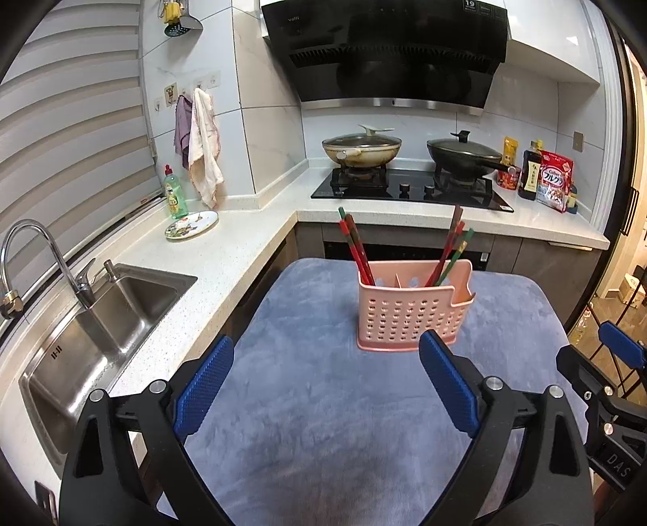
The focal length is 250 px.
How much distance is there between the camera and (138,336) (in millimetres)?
608

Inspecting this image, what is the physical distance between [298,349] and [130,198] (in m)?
0.871

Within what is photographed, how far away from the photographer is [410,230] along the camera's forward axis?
0.750 metres

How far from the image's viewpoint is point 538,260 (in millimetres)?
674

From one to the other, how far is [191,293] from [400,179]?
35.52 inches

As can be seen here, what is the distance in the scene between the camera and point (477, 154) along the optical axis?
0.694 metres

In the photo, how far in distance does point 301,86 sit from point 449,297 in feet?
3.632

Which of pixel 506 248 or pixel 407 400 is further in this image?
pixel 506 248

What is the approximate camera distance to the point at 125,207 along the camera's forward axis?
0.714 metres

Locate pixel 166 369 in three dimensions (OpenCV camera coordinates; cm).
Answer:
(-26.0, 17.5, 32.2)

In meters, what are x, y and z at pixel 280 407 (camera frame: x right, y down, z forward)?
(-0.067, 0.221, 0.330)

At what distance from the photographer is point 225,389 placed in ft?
1.160

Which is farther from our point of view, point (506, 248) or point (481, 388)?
point (506, 248)

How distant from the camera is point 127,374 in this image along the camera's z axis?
30.1 cm

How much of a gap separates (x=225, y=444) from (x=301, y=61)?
1.233 metres

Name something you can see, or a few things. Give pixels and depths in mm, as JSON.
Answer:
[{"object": "light pink holder", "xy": [413, 316], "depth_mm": 352}]

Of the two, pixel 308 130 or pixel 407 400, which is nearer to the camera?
pixel 407 400

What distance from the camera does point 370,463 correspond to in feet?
0.819
